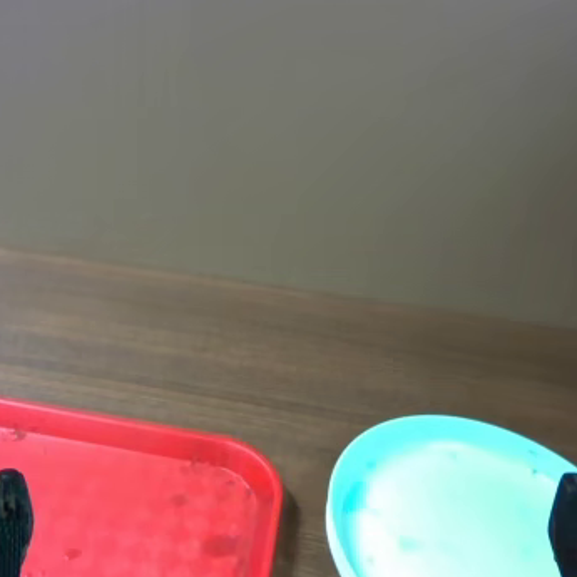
is the red tray at (156, 495) left of the jaws
Answer yes or no.
Yes

Moving forward 310 mm along where it's aimed, does the hand stay short of the red tray at (156, 495)? Answer yes or no.
No

